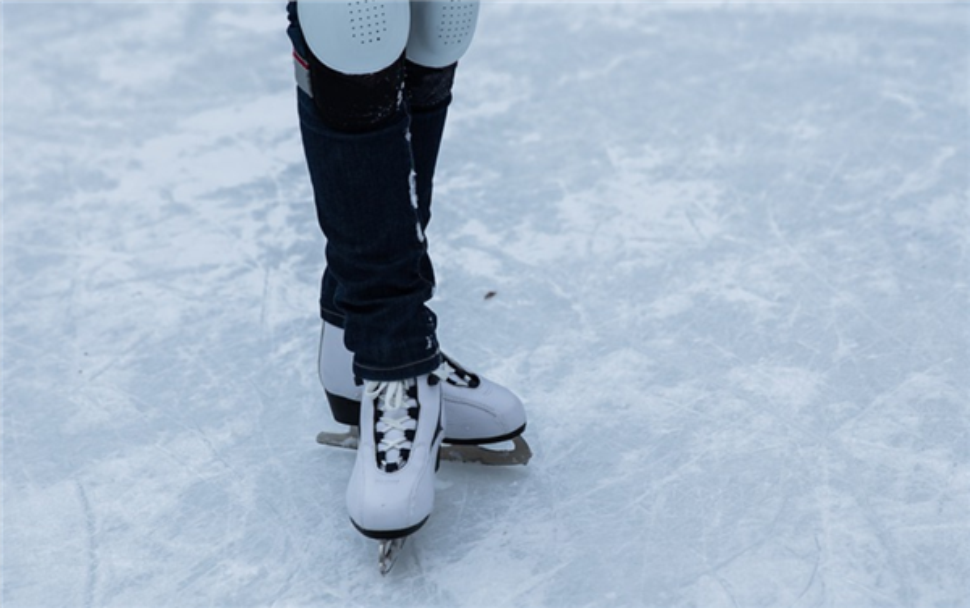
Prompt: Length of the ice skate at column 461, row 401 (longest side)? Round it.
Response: About 0.3 m

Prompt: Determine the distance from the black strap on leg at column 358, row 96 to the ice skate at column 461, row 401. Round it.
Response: About 0.5 m

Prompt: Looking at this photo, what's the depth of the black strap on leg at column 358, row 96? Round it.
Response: About 2.1 m

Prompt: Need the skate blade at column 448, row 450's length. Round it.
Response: About 0.3 m

